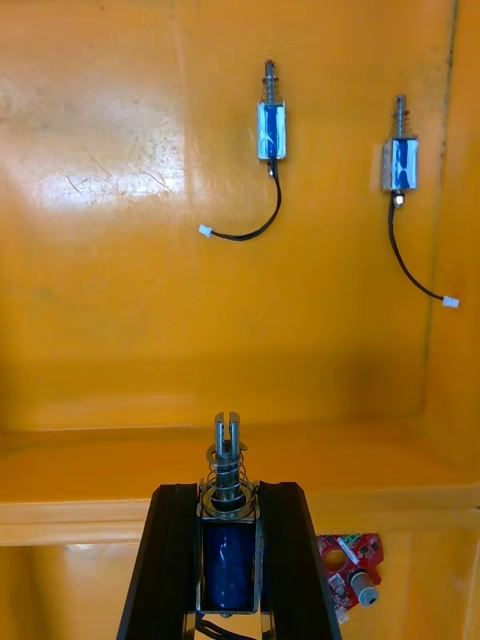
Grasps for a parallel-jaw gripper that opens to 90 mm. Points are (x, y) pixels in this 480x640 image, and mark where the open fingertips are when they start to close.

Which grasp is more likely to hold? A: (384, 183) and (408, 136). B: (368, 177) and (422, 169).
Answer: B

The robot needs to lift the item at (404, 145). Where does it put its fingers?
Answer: [[364, 153], [429, 152]]

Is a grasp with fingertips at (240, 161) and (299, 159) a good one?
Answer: Yes

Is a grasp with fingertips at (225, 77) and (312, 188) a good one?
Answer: Yes

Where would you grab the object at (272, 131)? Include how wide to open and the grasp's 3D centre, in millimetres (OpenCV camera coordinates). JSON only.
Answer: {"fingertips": [[236, 128], [301, 127]], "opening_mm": 37, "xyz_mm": [22, -104, 224]}

